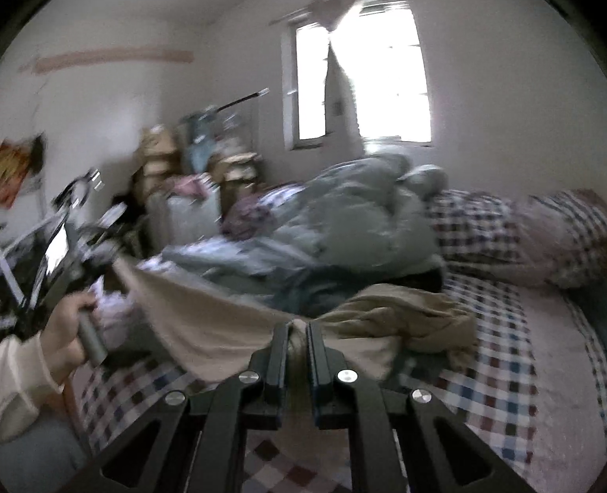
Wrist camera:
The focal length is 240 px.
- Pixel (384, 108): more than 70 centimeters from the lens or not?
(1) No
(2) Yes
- 2
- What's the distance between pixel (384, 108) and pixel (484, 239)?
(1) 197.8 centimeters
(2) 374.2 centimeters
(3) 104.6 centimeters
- 3
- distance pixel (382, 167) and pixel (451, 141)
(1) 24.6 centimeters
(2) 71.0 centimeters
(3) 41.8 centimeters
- 2
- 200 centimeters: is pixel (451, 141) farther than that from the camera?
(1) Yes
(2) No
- 2
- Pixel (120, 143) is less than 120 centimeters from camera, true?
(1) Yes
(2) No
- 2
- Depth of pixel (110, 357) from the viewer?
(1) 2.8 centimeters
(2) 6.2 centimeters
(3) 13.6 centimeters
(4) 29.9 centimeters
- 4
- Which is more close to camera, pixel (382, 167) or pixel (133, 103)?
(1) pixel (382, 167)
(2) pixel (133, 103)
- 1
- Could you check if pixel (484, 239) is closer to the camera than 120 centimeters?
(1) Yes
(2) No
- 1
